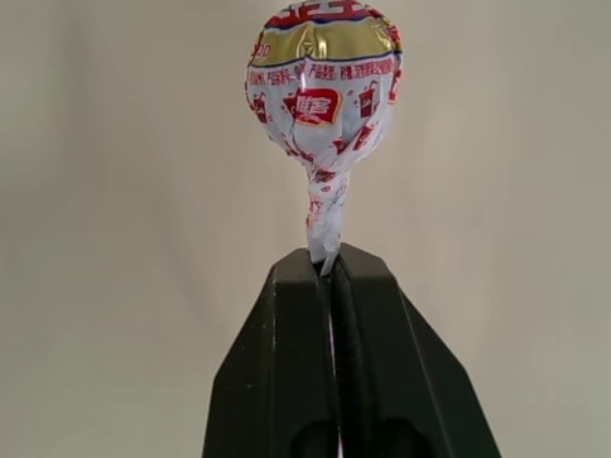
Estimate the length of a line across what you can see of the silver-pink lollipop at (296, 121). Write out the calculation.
Actual span ≈ 2.3 cm
Opposite edges: (249, 106), (375, 148)
Span in the image = sqrt((375 - 249)^2 + (148 - 106)^2) = 133 px
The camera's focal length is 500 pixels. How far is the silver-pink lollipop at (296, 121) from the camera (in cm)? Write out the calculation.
Depth = focal length * actual span / span in the image = 500 * 2.3 / 133 = 8.6 cm
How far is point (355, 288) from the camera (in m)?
0.08
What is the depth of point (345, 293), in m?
0.08
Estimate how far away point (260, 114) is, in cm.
8.6
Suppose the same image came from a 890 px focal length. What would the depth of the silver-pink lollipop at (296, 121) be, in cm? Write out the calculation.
Depth = focal length * actual span / span in the image = 890 * 2.3 / 133 = 15.4 cm
